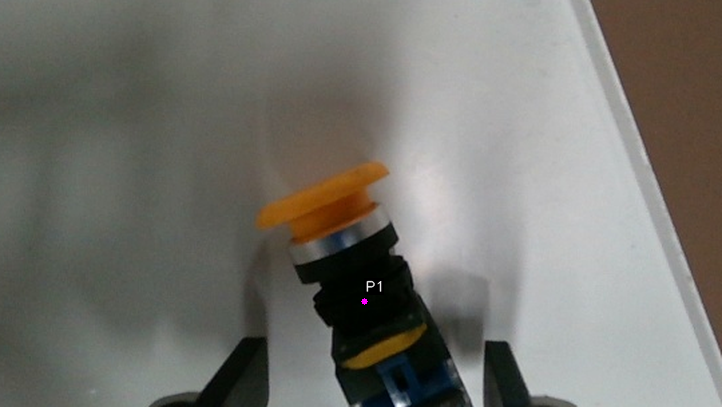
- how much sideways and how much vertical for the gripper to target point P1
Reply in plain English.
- 0.002 m to the left and 0.031 m up in the gripper's frame.
